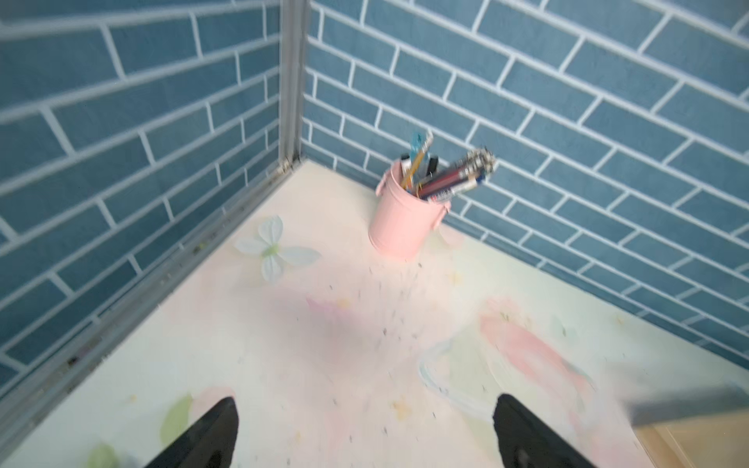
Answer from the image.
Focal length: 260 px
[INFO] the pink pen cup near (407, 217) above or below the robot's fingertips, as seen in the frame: above
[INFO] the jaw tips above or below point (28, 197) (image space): below
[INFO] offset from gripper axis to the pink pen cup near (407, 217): right by 2.2 inches, down by 1.4 inches
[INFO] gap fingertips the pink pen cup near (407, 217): 11.1 inches
